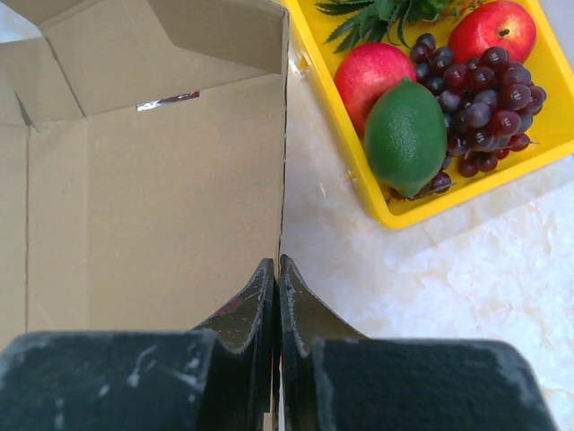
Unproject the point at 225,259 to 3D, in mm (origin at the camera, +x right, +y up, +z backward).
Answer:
(-34, -23, -196)

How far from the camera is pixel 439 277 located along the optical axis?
0.37 metres

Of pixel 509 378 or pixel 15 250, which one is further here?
pixel 15 250

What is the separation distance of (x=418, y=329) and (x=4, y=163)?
383 millimetres

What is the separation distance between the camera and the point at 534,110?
0.947 ft

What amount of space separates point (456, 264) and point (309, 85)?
0.800 ft

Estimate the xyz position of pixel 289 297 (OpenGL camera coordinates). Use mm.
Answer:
(1, -22, -99)

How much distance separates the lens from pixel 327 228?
14.02 inches

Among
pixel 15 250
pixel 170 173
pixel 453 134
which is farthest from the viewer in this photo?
pixel 453 134

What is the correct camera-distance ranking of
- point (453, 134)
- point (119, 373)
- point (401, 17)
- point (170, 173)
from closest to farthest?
point (119, 373)
point (170, 173)
point (453, 134)
point (401, 17)

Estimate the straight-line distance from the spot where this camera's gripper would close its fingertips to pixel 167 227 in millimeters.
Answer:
100

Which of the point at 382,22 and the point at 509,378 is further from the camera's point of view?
the point at 382,22

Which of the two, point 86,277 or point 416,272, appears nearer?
point 86,277

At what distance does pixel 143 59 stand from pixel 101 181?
91mm

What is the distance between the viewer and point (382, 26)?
0.34 m

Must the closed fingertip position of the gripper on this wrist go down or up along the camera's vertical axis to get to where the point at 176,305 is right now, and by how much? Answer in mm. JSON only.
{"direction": "down", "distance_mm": 32}

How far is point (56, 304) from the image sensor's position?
252 millimetres

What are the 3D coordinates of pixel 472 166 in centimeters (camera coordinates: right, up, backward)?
(19.0, 5.3, -35.8)

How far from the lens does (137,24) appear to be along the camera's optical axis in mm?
227

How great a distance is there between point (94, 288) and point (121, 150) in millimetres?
101

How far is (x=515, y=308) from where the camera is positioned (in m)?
0.37

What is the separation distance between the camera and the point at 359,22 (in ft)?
1.06

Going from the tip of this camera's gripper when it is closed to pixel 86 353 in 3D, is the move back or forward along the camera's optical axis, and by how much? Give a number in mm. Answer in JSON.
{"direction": "back", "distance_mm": 117}

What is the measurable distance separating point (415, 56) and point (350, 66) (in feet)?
0.35

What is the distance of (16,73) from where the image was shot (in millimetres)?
256

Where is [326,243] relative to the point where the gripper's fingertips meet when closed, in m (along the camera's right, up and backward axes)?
(0.044, -0.005, -0.205)
